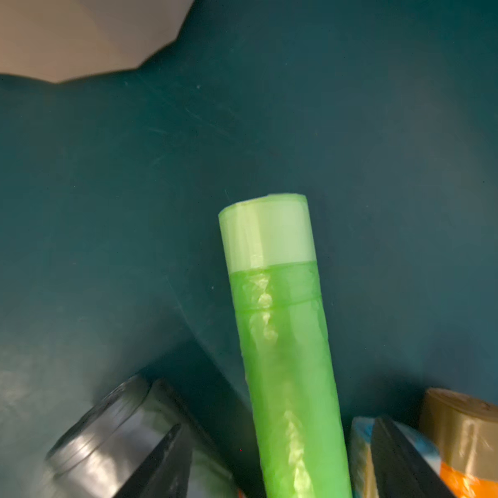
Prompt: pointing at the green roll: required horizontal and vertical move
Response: left: 0.2 inches and up: 1.8 inches

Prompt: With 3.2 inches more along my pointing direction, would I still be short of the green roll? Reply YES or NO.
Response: NO

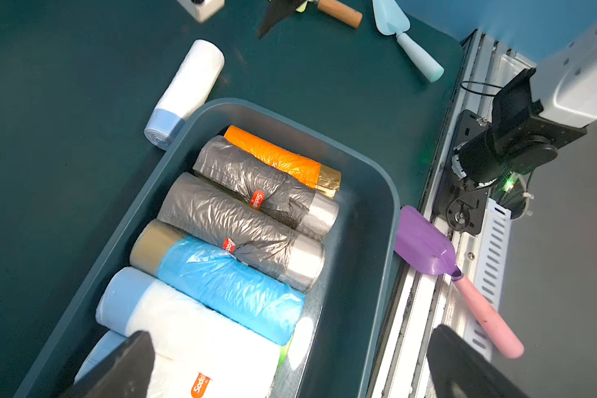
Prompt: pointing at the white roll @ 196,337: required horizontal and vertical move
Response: left: 2.8 inches and down: 4.5 inches

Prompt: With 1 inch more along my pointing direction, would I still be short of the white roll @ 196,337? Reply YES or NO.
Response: YES

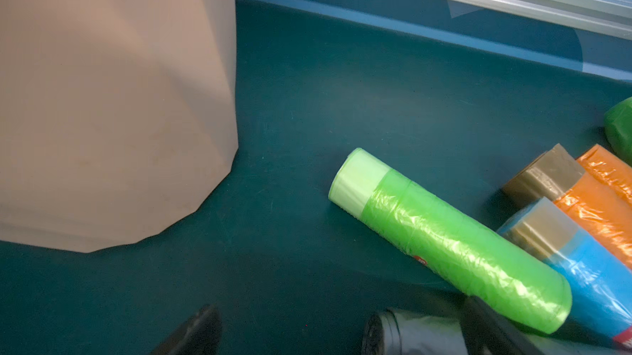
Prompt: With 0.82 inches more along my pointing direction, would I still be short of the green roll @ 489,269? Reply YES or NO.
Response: YES

